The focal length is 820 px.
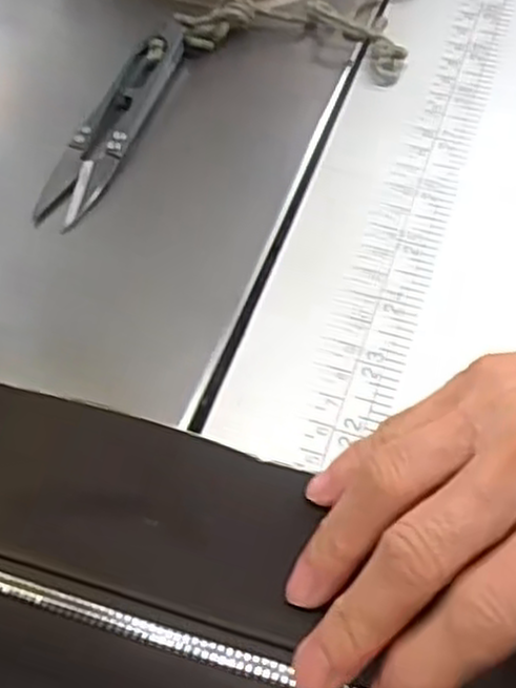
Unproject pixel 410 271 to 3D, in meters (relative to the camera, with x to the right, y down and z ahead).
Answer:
(0.052, -0.025, 0.279)

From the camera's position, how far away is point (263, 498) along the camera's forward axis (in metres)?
0.24

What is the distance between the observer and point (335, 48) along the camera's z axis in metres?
0.34

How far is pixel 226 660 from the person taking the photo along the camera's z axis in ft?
0.71

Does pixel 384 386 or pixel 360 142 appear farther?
pixel 360 142

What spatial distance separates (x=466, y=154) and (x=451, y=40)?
0.06 m

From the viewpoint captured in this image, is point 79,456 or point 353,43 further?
point 353,43

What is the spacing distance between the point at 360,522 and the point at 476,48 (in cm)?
21.7

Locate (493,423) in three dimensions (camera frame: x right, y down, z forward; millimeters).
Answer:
(57, 20, 198)

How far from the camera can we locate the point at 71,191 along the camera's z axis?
312 millimetres

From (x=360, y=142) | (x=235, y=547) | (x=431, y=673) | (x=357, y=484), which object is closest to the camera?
(x=431, y=673)

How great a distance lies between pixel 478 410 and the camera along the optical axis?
203 millimetres

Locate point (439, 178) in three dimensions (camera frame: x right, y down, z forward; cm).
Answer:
(6.7, -6.1, 30.0)

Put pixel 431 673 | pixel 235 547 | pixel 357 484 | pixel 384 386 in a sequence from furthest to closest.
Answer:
pixel 384 386
pixel 235 547
pixel 357 484
pixel 431 673

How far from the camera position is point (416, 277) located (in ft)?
0.91

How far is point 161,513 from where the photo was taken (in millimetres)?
237

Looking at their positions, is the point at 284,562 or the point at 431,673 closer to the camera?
the point at 431,673

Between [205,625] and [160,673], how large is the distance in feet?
0.06

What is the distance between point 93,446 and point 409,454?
9.7cm

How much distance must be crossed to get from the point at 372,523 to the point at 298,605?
0.110 feet

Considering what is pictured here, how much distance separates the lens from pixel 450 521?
0.19 m

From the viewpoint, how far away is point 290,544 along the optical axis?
0.23 m

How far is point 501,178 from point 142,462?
16.6 centimetres
